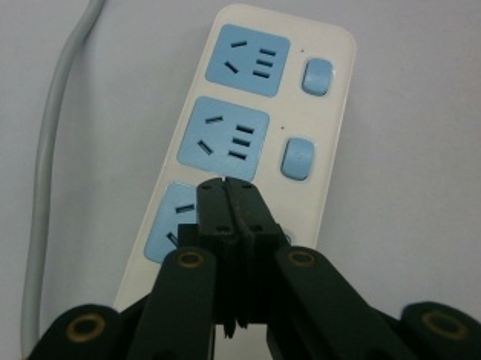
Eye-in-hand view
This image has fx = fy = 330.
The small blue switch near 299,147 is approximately 1.2 centimeters in width.
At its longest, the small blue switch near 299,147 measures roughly 1.7 centimeters.
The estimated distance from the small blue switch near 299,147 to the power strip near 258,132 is 1.9 centimeters.
